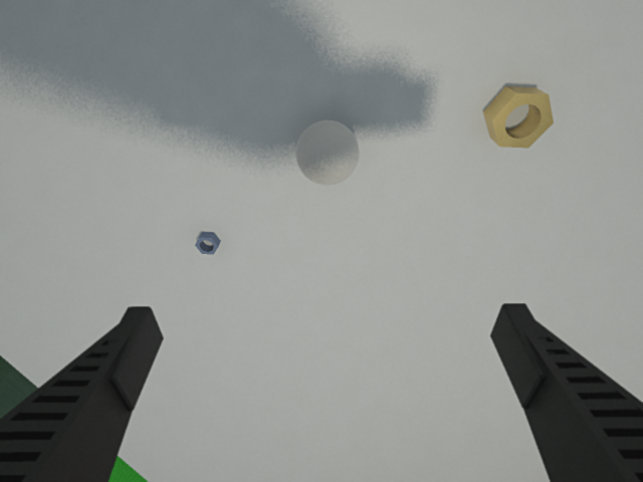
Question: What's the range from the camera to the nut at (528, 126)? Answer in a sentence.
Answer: From where the picture was taken, the nut at (528, 126) is about 23.5 cm away.

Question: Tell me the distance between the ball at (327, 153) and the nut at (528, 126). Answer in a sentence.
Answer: As the crow flies, the ball at (327, 153) to the nut at (528, 126) is 12.9 cm.

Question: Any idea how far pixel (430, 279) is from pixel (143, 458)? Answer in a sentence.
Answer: Measured in 3D, the distance from pixel (430, 279) to pixel (143, 458) is 47.1 cm.

